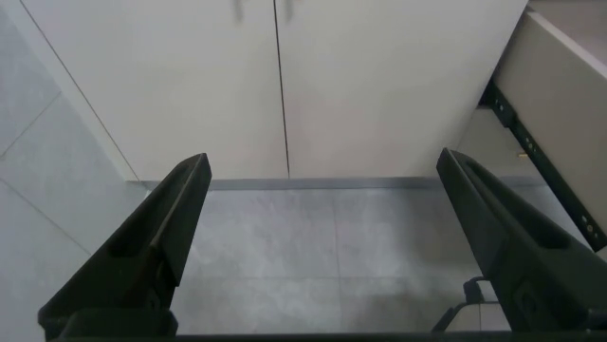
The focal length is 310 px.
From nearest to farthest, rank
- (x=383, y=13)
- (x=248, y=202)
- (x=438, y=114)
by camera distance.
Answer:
(x=383, y=13) < (x=438, y=114) < (x=248, y=202)

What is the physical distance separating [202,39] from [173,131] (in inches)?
10.19

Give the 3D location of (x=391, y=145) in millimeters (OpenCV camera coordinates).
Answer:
(220, -73, 777)

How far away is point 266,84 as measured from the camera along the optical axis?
2.082ft

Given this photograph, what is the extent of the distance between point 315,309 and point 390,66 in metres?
0.583

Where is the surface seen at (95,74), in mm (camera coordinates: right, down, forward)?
(-422, -203, 616)

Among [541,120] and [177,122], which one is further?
[177,122]

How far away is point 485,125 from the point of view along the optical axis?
0.720 metres

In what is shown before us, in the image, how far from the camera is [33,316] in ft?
1.925

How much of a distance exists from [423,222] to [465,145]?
257 millimetres

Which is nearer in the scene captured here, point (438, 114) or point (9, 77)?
point (9, 77)

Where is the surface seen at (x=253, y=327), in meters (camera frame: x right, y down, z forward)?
(-0.119, 0.363, 0.730)

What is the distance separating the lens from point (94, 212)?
756mm

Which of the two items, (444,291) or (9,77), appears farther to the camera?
(444,291)

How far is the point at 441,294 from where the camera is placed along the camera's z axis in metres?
0.769

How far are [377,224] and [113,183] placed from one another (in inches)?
29.45

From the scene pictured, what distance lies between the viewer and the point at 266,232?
2.975ft

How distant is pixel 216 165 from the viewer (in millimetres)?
823

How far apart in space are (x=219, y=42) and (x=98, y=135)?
1.374 ft

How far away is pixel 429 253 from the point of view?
839 millimetres

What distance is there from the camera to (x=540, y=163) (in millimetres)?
538

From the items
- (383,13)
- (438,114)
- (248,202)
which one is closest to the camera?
(383,13)

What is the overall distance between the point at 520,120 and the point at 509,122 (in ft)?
0.070
